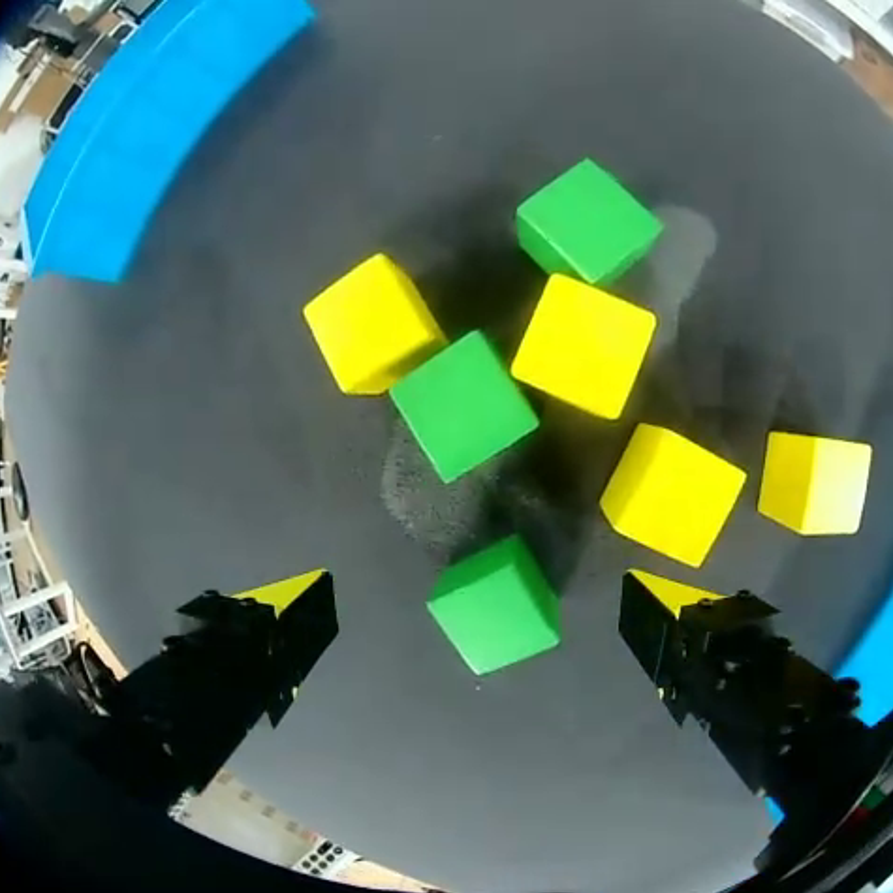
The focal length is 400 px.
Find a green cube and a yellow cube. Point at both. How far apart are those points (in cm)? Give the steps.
Green cube: at (585, 230), depth ≈ 9.1 cm
Yellow cube: at (585, 343), depth ≈ 9.2 cm
Difference across the image ≈ 3.1 cm
Depth difference = 9.2 − 9.1 = 0.1 cm
Total distance = √(difference across the image² + depth difference²) = √(3.1² + 0.1²) = 3.1 cm
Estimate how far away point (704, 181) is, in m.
0.107
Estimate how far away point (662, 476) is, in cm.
9.2
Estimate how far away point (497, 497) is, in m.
0.129
